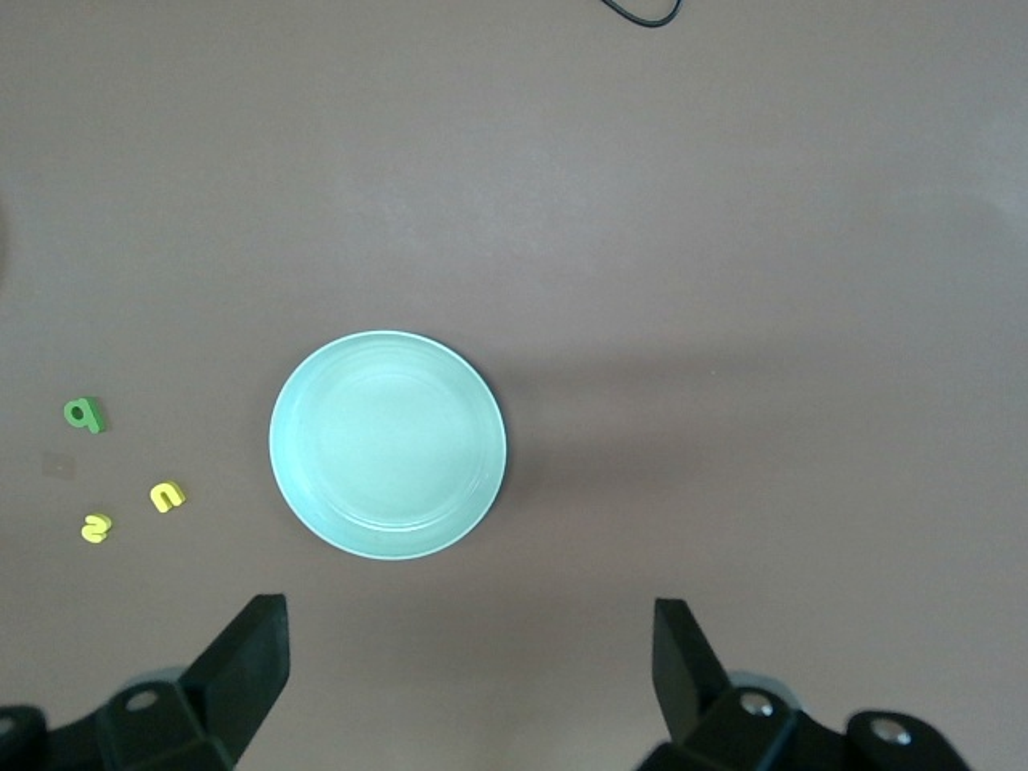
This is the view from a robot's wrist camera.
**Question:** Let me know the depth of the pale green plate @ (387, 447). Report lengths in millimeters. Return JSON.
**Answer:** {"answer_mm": 539}

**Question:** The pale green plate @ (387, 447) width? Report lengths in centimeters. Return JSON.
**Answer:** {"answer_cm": 20.0}

